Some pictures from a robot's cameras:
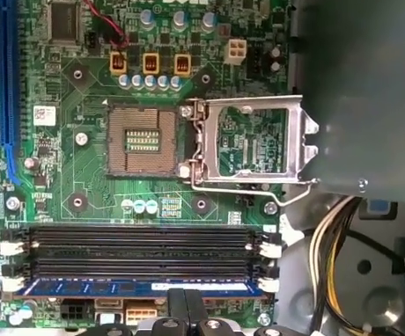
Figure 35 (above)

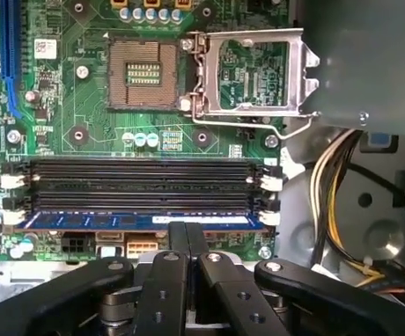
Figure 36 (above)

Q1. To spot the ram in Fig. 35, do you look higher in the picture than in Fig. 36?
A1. no

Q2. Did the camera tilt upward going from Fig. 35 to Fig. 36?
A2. no

